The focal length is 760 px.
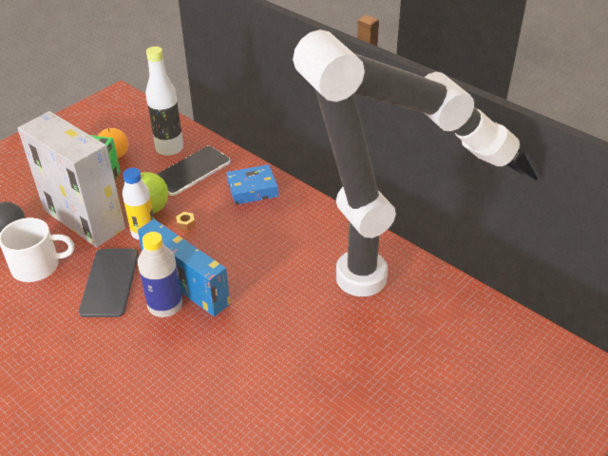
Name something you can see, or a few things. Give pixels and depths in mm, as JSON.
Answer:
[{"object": "box", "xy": [73, 178], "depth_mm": 1293}, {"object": "bottle", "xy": [162, 106], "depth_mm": 1517}]

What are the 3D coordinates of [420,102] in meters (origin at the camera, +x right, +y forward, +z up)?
(0.174, 1.135, 0.189)

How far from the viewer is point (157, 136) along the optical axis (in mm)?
1571

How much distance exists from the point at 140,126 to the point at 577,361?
102.6 centimetres

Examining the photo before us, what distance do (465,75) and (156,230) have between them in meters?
1.613

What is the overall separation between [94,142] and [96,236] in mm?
180

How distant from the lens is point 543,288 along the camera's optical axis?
1.521 m

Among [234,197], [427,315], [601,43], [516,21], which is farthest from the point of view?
[601,43]

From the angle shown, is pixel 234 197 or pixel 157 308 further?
pixel 234 197

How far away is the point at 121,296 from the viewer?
1292 mm

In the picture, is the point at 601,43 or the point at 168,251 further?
the point at 601,43

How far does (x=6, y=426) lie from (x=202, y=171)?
63.5cm

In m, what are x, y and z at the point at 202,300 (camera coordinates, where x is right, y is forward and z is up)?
(-0.169, 1.264, -0.121)

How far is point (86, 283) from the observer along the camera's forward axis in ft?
4.321

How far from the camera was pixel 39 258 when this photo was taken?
1.308m

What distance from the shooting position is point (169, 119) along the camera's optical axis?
1542 mm

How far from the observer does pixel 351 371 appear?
1183 mm

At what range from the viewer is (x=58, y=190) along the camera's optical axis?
1.368 meters
